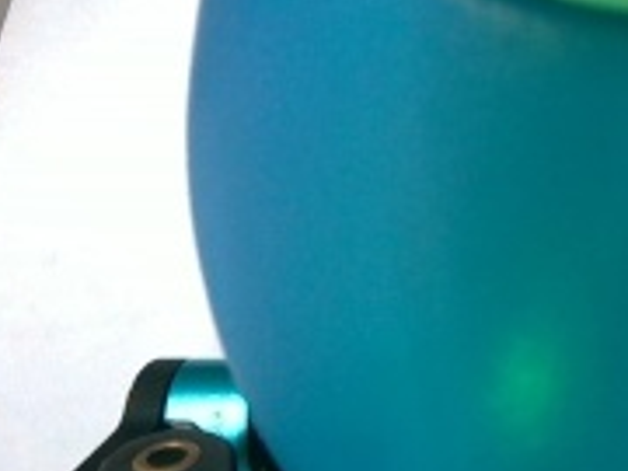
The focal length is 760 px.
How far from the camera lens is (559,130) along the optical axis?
50 mm

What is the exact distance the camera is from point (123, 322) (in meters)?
0.231

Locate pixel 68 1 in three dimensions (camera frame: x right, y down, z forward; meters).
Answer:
(-0.087, -0.085, 0.304)

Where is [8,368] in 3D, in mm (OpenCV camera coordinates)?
(-84, 38, 233)

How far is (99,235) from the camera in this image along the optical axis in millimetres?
249

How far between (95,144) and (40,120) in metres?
0.024

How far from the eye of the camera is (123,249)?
0.244m

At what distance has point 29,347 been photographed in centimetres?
23.5

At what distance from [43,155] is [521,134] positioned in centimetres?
24.2

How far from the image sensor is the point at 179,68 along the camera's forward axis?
10.88 inches

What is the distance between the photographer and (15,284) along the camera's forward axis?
0.810 ft

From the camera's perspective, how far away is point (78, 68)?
286mm

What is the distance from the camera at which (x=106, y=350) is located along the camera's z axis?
22.8cm

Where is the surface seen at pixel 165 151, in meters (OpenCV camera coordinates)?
(-0.046, -0.027, 0.259)
